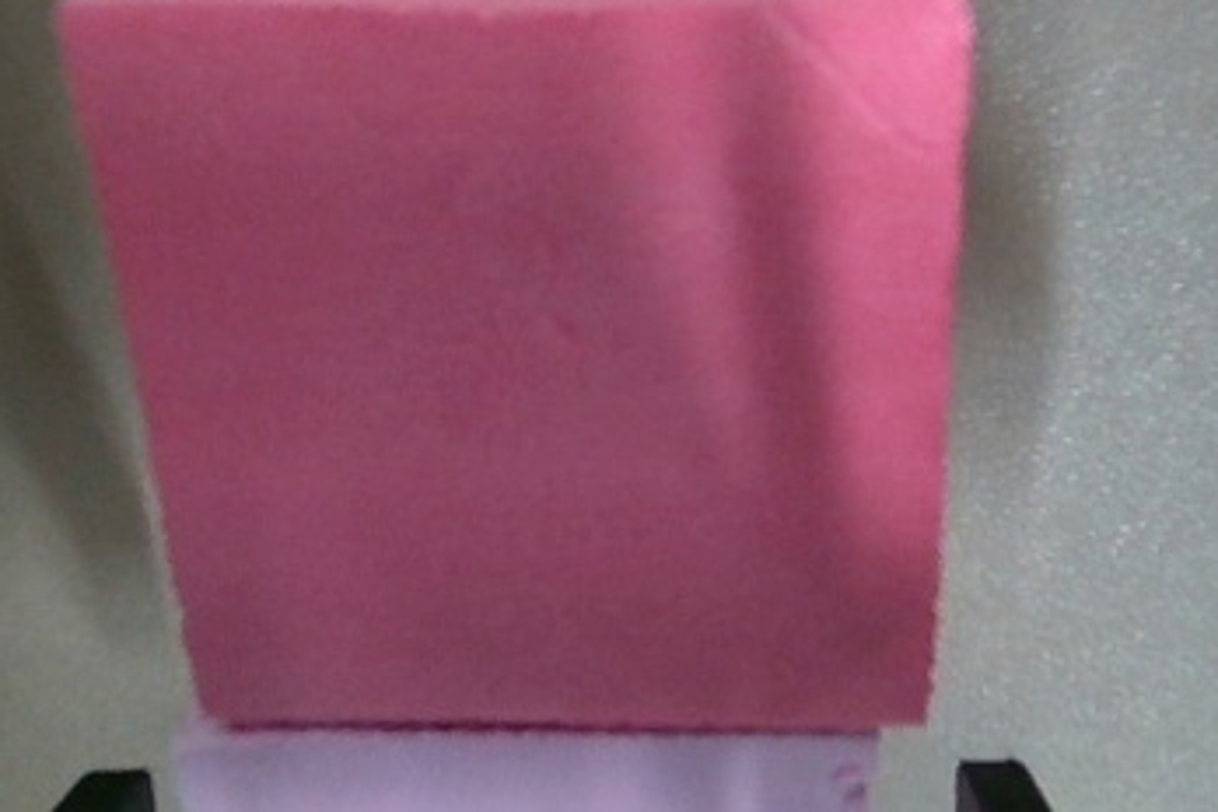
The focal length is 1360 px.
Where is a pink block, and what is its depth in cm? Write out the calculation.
Position in the image: (554, 355)
Edge pixels: (124, 308), (950, 308)
Apparent size = 950 - 124 = 826 px
Real size ≈ 5.9 cm
Depth = focal length · real size / apparent size = 1360 · 5.9 / 826 = 9.7 cm
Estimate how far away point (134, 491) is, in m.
0.17
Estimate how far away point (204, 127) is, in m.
0.09
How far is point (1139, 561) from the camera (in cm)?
17.0
